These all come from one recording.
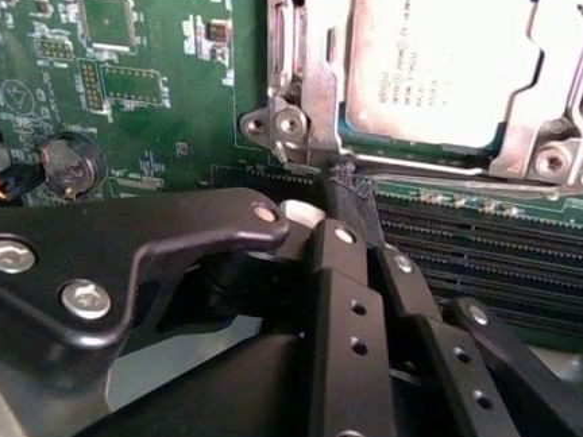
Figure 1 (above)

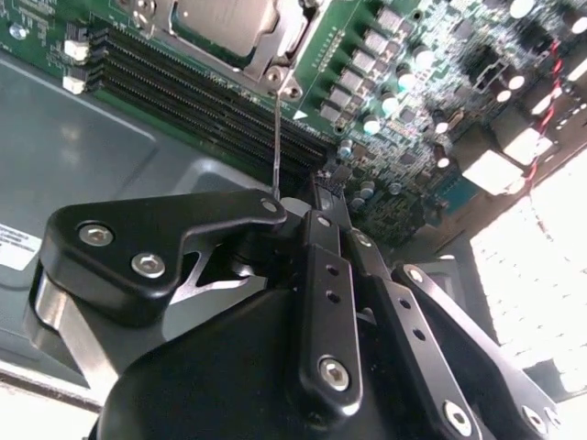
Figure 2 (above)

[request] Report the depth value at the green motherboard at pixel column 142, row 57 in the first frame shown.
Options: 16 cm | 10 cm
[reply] 16 cm
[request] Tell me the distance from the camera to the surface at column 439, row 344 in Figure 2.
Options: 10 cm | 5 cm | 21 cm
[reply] 10 cm
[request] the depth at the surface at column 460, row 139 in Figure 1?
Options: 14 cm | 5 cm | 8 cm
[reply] 14 cm
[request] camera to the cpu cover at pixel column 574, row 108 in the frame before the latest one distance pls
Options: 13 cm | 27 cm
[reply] 13 cm
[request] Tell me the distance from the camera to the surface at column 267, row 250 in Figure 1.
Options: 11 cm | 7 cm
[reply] 11 cm
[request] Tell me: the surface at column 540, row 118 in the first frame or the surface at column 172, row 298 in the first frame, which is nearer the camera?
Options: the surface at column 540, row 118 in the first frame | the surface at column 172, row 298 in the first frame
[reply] the surface at column 172, row 298 in the first frame
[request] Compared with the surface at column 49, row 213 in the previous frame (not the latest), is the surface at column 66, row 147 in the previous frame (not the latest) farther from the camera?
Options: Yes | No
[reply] Yes
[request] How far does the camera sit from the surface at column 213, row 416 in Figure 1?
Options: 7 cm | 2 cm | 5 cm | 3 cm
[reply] 7 cm
